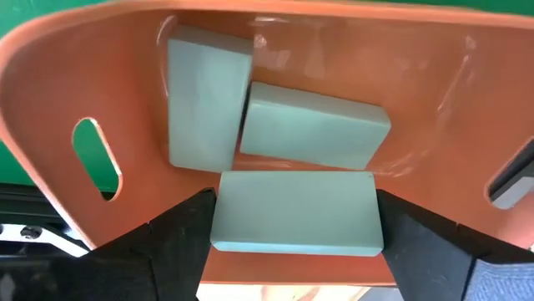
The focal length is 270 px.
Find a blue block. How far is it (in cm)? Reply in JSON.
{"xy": [297, 212], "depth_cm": 9.7}
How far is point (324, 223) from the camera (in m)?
0.095
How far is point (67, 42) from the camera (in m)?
0.065
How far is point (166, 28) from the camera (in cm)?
10.3
